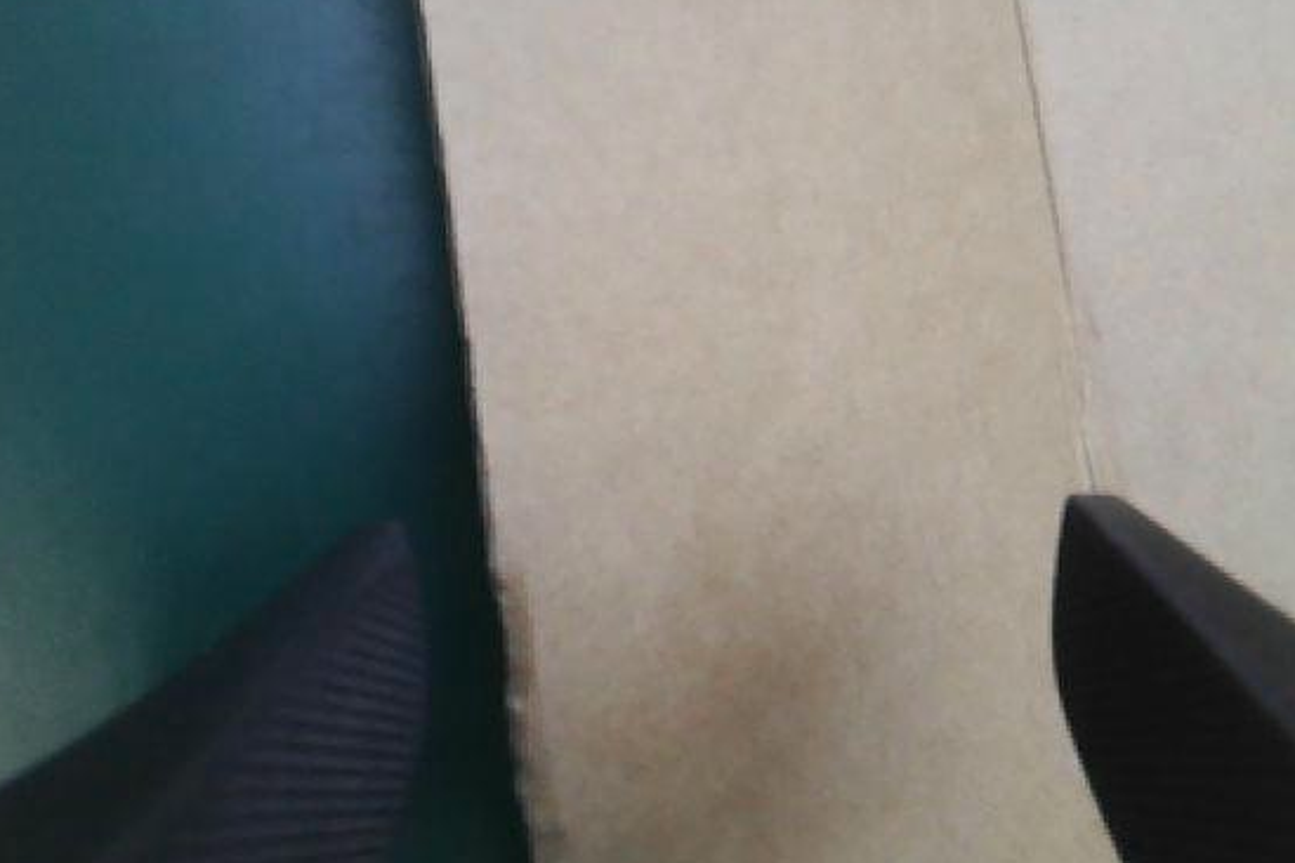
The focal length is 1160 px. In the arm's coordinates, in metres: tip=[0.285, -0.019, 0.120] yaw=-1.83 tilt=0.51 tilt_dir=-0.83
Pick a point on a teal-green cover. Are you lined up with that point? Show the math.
Teal-green cover: pixel (194, 253)
Spot straight below the gripper: (649, 537)
Error right in the picture ≈ -0.056 m
Error up in the picture ≈ 0.039 m
Picture right, in the arm's axes = (cos(yaw), sin(yaw)) = (cos(-1.83), sin(-1.83)) = (-0.256, -0.967)
Picture up, in the arm's axes = (-sin(yaw), cos(yaw)) = (0.967, -0.256)
Move = error right × picture right + error up × picture up = -0.056 × (-0.256, -0.967) + 0.039 × (0.967, -0.256) = (0.052, 0.044) m
New position = tip + move = (0.285, -0.019) + (0.052, 0.044) = (0.337, 0.025) m
Length of the move = √(0.052² + 0.044²) = 0.068 m
Lined up (within 0.02 m)? 0.068 ≥ 0.02, so no
